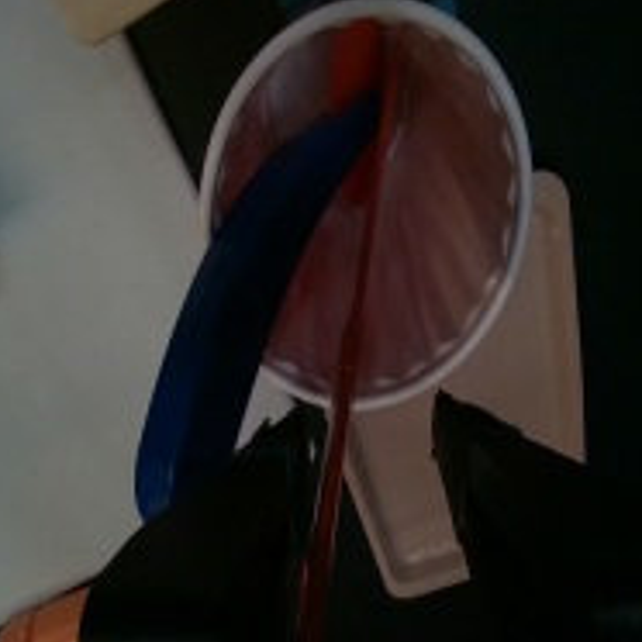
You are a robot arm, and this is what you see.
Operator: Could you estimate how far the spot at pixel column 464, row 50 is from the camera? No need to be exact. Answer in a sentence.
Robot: Its depth is about 14 cm.
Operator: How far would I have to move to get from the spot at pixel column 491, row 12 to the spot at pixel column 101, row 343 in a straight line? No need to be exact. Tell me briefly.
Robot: Just about 21 cm.
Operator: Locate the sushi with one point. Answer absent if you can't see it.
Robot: absent
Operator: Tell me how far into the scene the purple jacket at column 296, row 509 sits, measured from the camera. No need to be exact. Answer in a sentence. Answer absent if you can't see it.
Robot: absent
